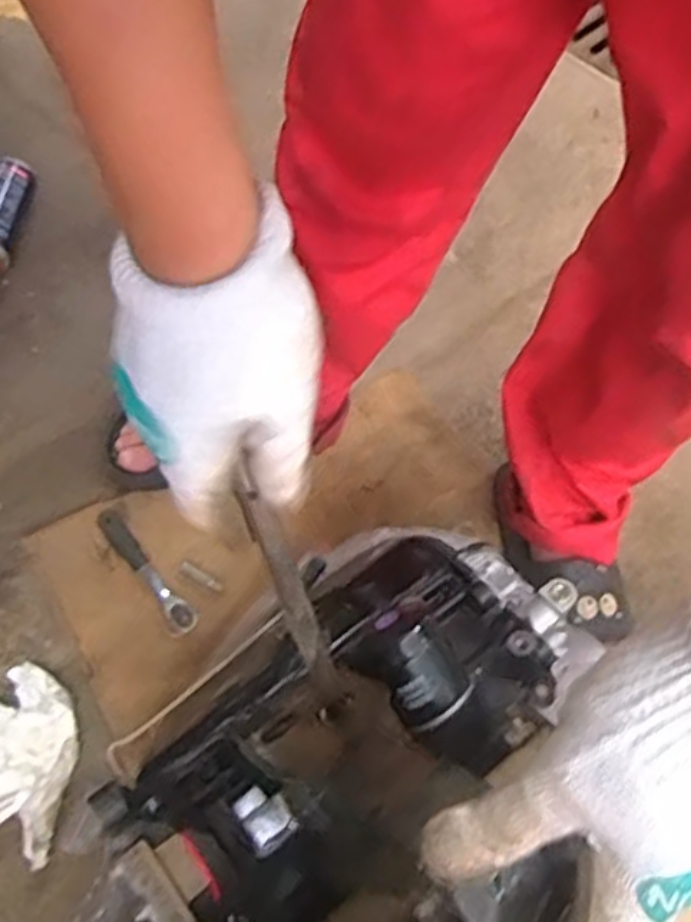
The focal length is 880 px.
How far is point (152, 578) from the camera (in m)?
0.887
